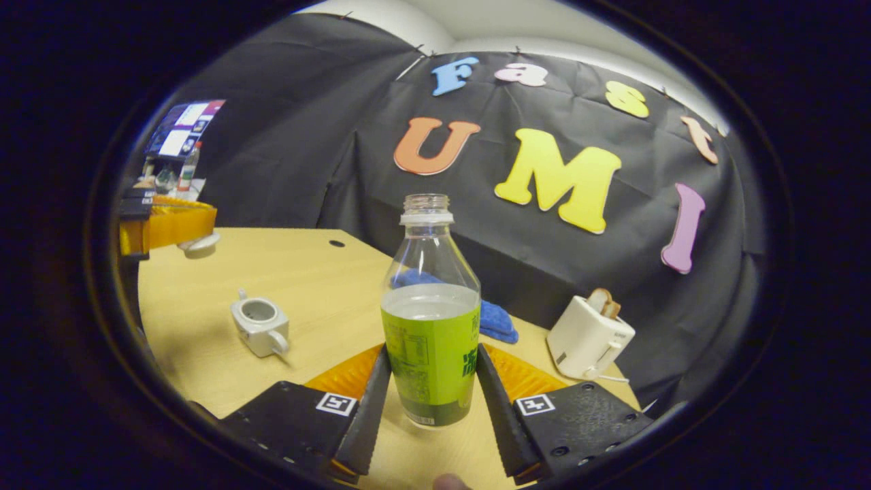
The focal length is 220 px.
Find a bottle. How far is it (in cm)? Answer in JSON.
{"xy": [431, 300], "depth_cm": 10.5}
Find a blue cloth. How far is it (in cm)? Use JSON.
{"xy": [497, 327], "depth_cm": 45.8}
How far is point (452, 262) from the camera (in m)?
0.12
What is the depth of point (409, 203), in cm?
12.1
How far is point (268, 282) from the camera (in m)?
0.34
